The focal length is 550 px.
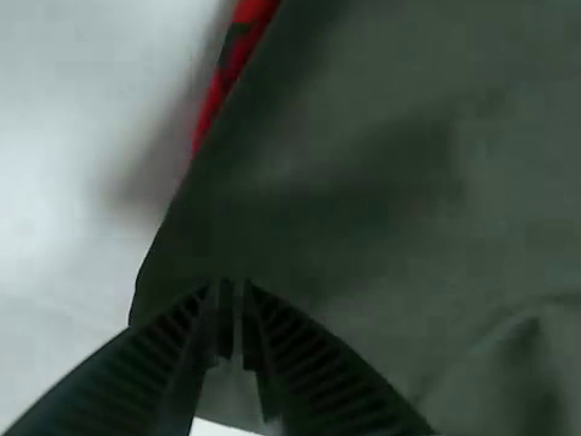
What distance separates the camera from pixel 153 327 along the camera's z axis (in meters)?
0.108

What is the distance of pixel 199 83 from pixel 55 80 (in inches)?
1.75

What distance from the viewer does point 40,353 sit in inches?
7.28

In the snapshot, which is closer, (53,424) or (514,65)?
(53,424)

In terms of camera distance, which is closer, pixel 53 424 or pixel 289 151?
pixel 53 424

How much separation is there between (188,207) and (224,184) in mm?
13

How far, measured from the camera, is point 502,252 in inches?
7.26

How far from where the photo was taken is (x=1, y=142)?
16.9cm

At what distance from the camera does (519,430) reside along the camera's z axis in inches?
7.83

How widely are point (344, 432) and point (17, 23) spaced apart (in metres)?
0.151

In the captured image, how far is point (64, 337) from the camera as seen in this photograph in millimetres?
185

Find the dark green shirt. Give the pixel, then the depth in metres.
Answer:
[410, 170], 0.173 metres

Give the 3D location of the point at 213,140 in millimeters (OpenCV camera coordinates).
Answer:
(-23, -23, 161)

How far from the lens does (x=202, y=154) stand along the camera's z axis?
6.34 inches

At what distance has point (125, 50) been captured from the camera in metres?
0.170

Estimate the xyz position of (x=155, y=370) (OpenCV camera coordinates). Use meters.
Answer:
(-0.024, 0.027, 0.096)

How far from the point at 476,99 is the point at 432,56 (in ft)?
0.064

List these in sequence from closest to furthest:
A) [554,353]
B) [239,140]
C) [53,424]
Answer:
1. [53,424]
2. [239,140]
3. [554,353]
